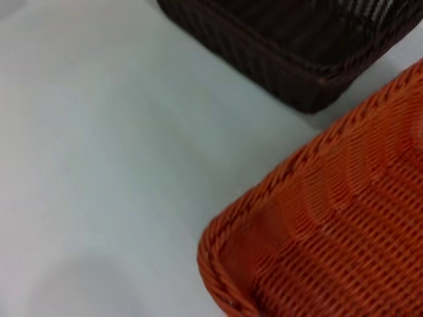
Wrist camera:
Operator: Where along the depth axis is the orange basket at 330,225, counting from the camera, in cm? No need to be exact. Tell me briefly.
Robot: The camera is 34cm from the orange basket at 330,225.
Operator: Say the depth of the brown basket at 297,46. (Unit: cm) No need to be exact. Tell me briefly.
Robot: Maybe 44cm.
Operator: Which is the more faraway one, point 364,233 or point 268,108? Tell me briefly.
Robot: I think point 268,108.
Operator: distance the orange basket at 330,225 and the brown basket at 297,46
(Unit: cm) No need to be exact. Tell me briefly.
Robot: Looks like 21cm.
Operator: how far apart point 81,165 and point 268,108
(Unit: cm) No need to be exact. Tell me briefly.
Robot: They're about 20cm apart.
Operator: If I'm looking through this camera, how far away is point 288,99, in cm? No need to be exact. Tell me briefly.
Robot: I'd estimate 39cm.
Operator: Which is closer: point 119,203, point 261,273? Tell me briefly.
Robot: Point 261,273, I think.
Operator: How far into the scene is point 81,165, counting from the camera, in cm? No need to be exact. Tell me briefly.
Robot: About 39cm from the camera.
